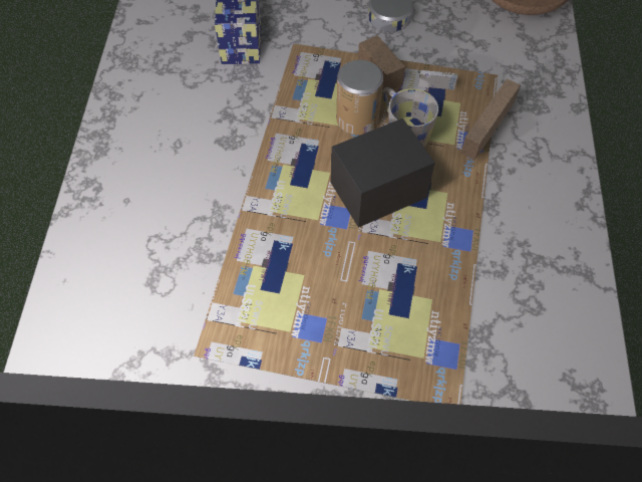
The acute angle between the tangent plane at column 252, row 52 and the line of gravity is 0°.
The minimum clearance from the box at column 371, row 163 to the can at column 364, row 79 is 6.1 cm.
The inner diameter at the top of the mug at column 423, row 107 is 7.6 cm.
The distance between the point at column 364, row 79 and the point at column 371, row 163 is 15.6 cm.
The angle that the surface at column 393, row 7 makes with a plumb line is 90°.
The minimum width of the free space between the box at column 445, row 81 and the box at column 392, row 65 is 2.8 cm.
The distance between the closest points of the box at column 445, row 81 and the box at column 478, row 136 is 7.6 cm.
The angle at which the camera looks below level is 60°.
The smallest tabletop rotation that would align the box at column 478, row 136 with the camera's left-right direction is 56°.
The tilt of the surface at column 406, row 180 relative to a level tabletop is 89°.
